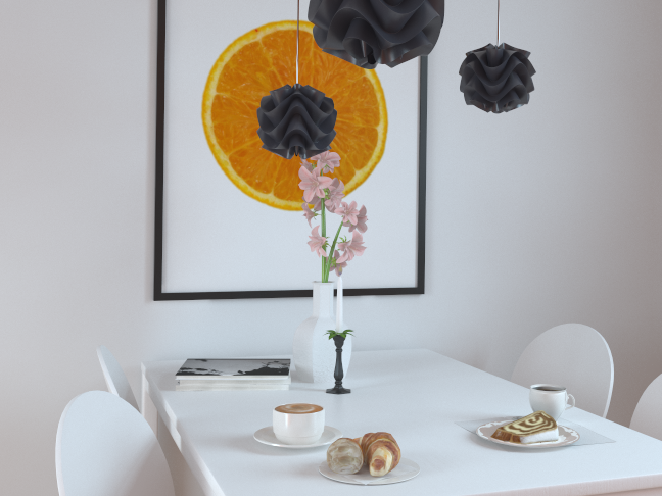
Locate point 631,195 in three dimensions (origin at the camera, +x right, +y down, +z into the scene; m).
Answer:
(1.00, -0.17, 2.97)

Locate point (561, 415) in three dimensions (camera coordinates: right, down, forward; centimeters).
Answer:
(48, 35, 188)

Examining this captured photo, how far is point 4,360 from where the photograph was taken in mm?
2405

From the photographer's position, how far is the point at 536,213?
2859 millimetres

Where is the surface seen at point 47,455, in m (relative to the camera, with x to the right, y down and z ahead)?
(-0.74, 0.54, 2.45)

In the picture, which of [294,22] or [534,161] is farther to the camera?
[534,161]

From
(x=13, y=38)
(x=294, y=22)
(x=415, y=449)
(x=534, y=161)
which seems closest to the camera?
(x=415, y=449)

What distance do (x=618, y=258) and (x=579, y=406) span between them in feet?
2.30

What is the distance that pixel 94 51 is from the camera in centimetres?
243

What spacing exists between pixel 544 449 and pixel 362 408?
1.46ft

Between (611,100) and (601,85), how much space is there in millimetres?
63

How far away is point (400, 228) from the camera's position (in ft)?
8.89

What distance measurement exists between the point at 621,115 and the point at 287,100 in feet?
5.01

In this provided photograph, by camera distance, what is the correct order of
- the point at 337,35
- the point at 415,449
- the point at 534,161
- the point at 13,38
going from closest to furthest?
the point at 415,449 < the point at 337,35 < the point at 13,38 < the point at 534,161

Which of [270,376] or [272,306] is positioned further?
[272,306]

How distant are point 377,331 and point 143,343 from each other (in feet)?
2.23

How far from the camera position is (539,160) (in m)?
2.85

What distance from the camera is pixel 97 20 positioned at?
2424 mm

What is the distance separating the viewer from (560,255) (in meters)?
2.89

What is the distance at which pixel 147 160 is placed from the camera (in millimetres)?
2484

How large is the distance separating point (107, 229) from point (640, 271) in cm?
172

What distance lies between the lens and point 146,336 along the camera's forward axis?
251cm
